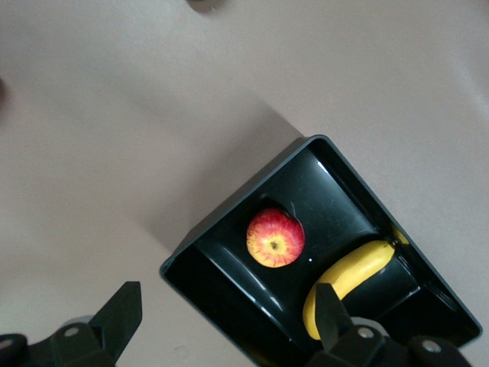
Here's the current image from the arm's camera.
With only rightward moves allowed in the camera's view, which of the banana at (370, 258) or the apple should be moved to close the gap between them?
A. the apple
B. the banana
A. the apple
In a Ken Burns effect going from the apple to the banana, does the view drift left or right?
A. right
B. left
A. right
